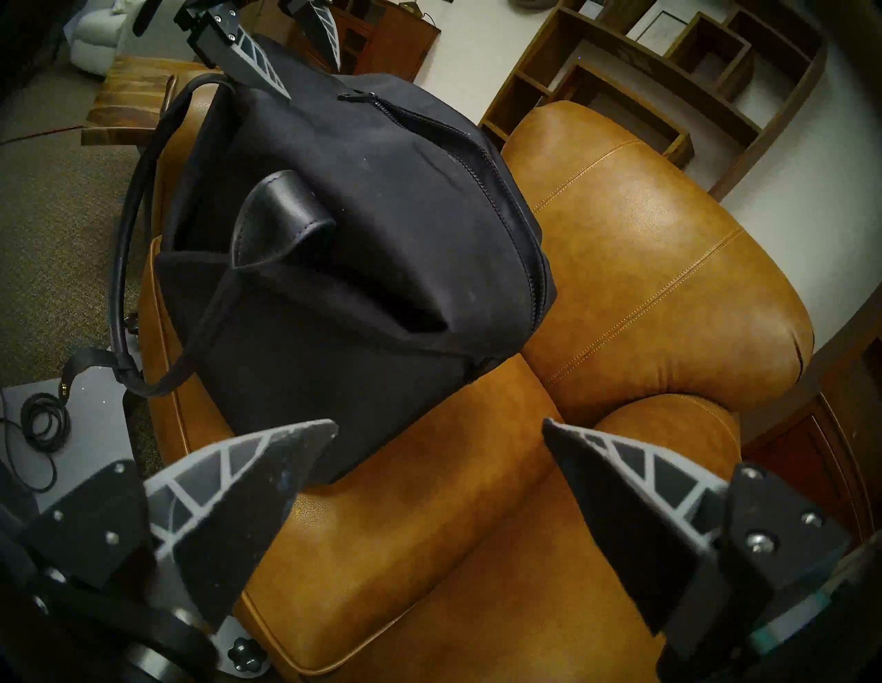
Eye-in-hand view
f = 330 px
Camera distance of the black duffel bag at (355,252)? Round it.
around 19 cm
